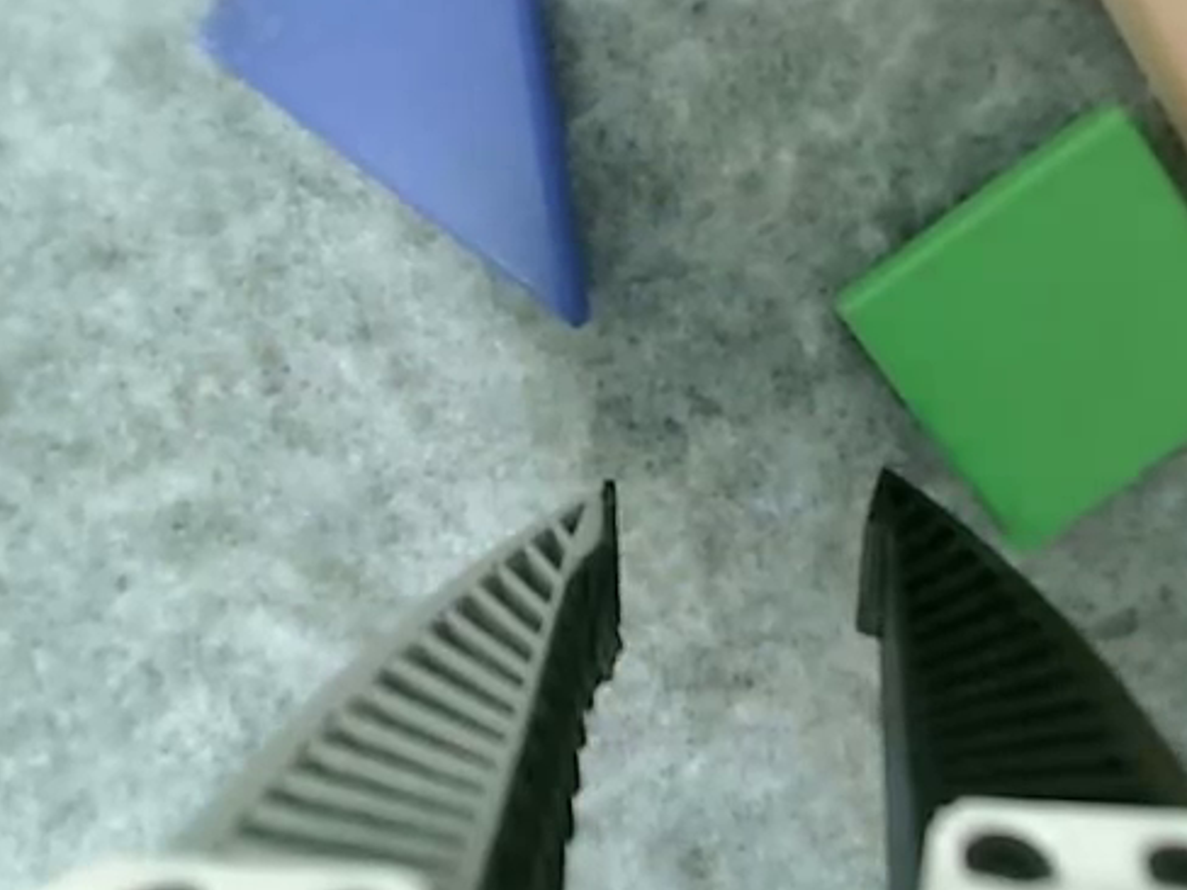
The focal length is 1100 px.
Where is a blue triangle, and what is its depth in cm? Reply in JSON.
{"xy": [422, 35], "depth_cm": 11.1}
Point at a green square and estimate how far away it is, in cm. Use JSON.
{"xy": [1066, 324], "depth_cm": 11.8}
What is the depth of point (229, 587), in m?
0.136
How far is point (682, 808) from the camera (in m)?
0.144
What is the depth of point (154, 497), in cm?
13.3
